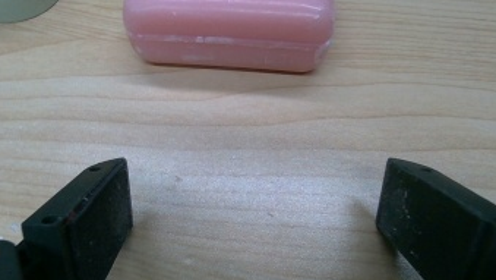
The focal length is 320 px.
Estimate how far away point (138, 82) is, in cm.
13.1
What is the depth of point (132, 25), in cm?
11.4
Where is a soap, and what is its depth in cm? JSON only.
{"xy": [261, 28], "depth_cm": 11.0}
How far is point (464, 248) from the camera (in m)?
0.06
